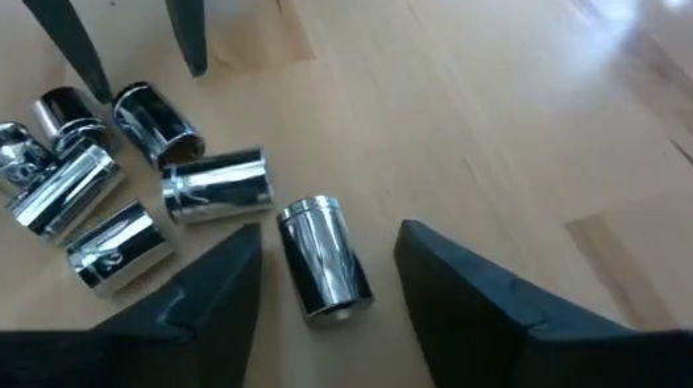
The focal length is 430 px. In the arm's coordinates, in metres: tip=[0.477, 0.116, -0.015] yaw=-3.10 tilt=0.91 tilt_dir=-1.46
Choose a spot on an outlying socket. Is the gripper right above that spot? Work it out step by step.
Outlying socket: at (324, 258)
Going straight down, the gripper lands at: (346, 239)
Gap right in the image ≈ -0.005 m
Gap up in the image ≈ -0.009 m
Image right, in the arm's axes = (cos(yaw), sin(yaw)) = (cos(-3.10), sin(-3.10)) = (-0.999, -0.042)
Image up, in the arm's axes = (-sin(yaw), cos(yaw)) = (0.042, -0.999)
Move = gap right · image right + gap up · image up = -0.005 · (-0.999, -0.042) + (-0.009) · (0.042, -0.999) = (0.005, 0.009) m
New position = tip + move = (0.477, 0.116) + (0.005, 0.009) = (0.482, 0.125) m
Distance to move = √(0.005² + 0.009²) = 0.010 m
Lined up (within 0.02 m)? 0.010 < 0.02, so yes
